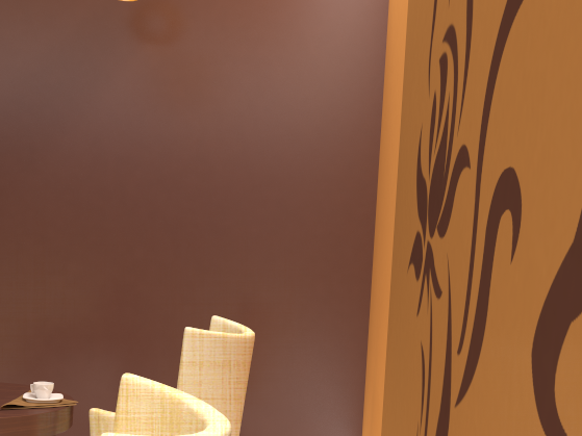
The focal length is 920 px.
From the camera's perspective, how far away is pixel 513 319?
115 centimetres

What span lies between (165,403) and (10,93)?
3441 mm

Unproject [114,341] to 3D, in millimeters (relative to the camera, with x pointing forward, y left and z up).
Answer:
(4984, 963, -674)

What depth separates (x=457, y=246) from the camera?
1709 millimetres

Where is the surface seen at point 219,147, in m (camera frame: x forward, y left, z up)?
(5.03, 0.39, 0.38)

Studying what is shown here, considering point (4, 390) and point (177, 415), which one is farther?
point (4, 390)

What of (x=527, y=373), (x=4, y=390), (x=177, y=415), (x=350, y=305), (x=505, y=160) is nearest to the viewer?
(x=527, y=373)

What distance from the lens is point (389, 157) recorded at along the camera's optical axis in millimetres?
4031

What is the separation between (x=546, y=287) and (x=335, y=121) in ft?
13.3

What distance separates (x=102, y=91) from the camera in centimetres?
504

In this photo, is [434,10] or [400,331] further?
[400,331]

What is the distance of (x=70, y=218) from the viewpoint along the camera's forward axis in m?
5.00

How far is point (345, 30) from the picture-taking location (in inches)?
198

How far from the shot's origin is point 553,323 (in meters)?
0.95

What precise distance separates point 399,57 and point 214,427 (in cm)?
245

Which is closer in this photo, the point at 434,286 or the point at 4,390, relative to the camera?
the point at 434,286

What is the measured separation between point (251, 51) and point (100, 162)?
1.02m

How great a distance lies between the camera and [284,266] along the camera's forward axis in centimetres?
499

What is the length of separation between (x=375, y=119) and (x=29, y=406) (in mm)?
2475

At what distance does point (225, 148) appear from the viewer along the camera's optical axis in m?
5.02

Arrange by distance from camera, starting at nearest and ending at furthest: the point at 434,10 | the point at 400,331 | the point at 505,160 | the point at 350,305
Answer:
the point at 505,160 < the point at 434,10 < the point at 400,331 < the point at 350,305

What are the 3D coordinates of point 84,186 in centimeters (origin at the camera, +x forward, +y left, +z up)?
(501, 112, 17)

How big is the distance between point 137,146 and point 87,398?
1.40 meters
